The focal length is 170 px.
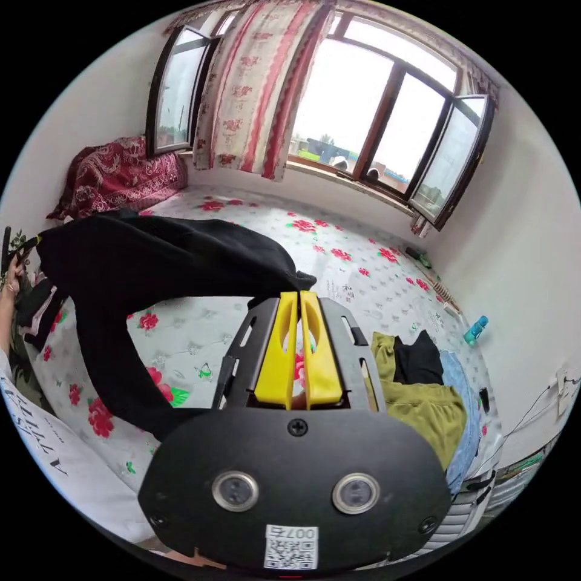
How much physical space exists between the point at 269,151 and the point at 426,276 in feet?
5.92

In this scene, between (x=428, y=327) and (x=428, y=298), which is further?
(x=428, y=298)

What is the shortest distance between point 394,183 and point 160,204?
7.704 ft

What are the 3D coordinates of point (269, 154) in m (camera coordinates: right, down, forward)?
(-0.184, -1.187, 1.120)

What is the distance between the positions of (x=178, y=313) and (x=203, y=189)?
1471mm

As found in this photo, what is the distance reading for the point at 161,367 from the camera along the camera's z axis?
16.75 inches

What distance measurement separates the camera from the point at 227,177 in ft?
4.41

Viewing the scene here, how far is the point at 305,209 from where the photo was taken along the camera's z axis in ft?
4.83

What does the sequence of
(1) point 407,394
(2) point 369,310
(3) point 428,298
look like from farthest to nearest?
(3) point 428,298, (2) point 369,310, (1) point 407,394

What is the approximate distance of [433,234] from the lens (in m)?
1.42

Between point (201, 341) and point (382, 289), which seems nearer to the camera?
point (201, 341)

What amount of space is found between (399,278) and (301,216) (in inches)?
37.24

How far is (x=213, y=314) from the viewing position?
1.983 ft

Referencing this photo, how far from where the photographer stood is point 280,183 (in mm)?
1369

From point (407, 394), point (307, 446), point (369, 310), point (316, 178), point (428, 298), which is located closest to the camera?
point (307, 446)

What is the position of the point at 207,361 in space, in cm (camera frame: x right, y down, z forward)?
(-27.4, 21.3, 48.7)

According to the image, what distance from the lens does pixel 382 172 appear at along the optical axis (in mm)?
1376

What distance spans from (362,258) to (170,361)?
49.38 inches

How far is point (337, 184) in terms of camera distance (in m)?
1.30

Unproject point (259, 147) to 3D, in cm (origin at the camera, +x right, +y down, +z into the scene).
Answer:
(-26.7, -125.4, 109.2)

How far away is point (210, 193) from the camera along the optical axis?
1.35 m

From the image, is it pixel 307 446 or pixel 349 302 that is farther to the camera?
pixel 349 302

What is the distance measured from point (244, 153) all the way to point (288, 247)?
1017 mm
